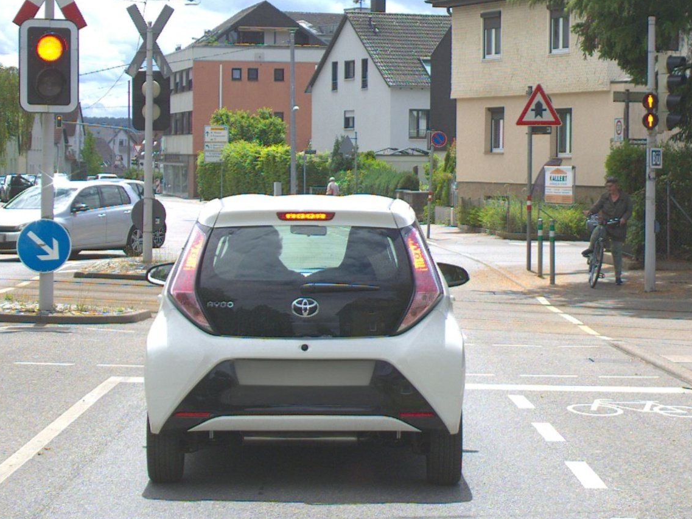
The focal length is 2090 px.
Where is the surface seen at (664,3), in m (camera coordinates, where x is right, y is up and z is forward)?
(5.28, 4.21, 34.45)

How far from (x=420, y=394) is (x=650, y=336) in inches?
569

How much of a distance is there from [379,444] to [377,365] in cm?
55

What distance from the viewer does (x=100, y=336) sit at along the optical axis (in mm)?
20882

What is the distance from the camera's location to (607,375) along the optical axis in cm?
1814

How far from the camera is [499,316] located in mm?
26494

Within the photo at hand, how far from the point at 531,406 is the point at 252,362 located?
17.0ft

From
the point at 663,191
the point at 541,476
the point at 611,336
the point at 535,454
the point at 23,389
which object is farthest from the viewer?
the point at 663,191

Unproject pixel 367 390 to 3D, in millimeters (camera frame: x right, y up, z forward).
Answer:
(104, -637, 10234)

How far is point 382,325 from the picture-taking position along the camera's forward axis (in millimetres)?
10228

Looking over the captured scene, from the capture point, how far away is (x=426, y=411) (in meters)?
10.2

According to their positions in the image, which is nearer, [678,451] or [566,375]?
[678,451]

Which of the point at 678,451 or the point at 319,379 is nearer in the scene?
the point at 319,379

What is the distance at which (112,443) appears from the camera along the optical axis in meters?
12.4

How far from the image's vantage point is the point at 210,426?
10.1 meters

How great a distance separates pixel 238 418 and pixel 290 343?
0.46 m

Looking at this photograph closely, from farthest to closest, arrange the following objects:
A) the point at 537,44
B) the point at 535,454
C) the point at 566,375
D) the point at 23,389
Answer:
the point at 537,44, the point at 566,375, the point at 23,389, the point at 535,454

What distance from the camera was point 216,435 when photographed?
10.1 meters

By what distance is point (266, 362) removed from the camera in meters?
10.2

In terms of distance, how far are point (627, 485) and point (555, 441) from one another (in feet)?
6.24

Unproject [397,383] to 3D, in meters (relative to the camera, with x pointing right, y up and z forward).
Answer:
(0.25, -0.59, 10.10)

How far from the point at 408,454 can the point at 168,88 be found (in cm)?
2538

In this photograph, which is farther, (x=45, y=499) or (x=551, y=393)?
(x=551, y=393)
